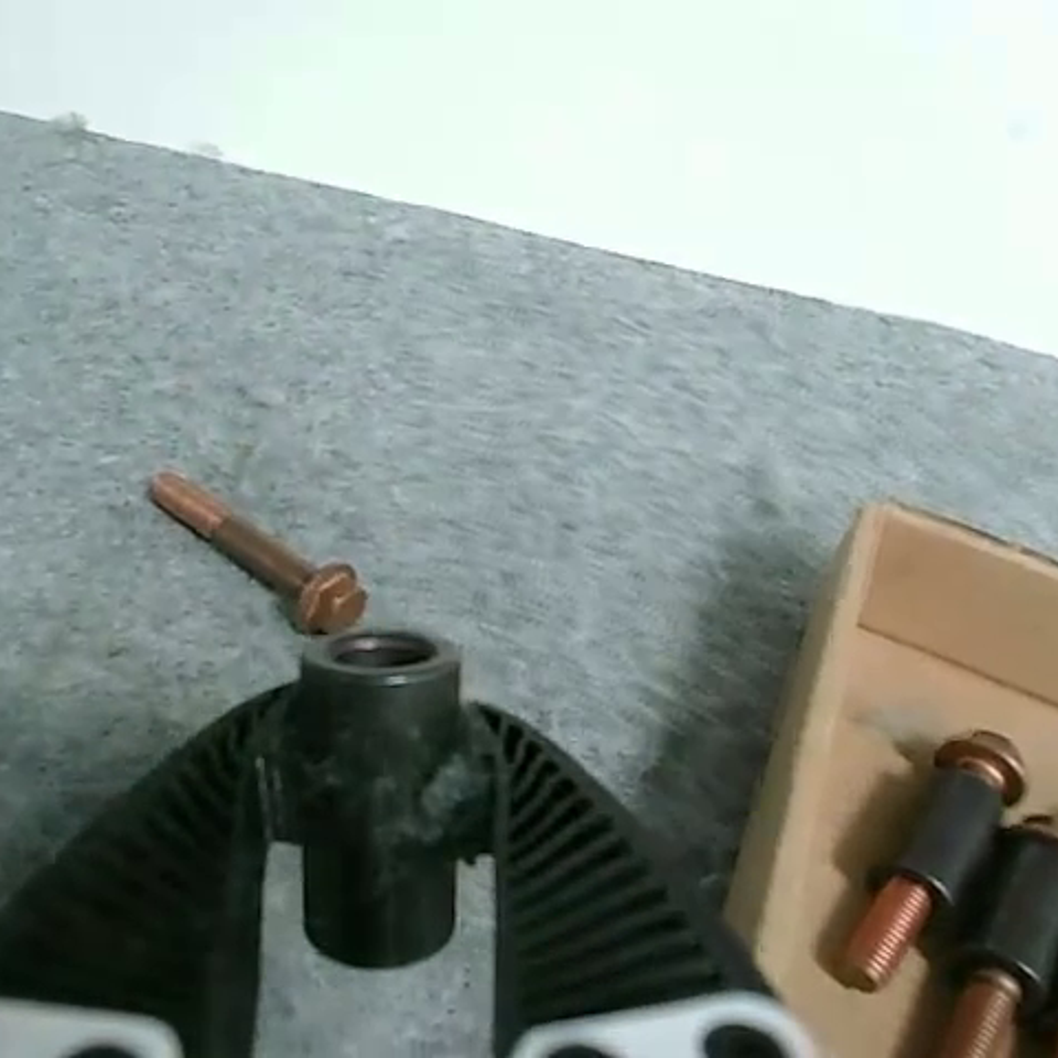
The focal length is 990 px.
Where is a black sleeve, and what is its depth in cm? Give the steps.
Location: (380, 796)
Edge pixels: (380, 631), (380, 968)
Span in the image = 968 - 631 = 337 px
Actual span ≈ 3.8 cm
Distance from the camera = focal length · actual span / span in the image = 990 · 3.8 / 337 = 11.2 cm
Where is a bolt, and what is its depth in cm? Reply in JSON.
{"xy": [258, 554], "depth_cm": 25.6}
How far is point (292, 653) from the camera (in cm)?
24.3
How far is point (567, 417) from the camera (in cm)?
33.7
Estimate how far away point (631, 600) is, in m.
0.276
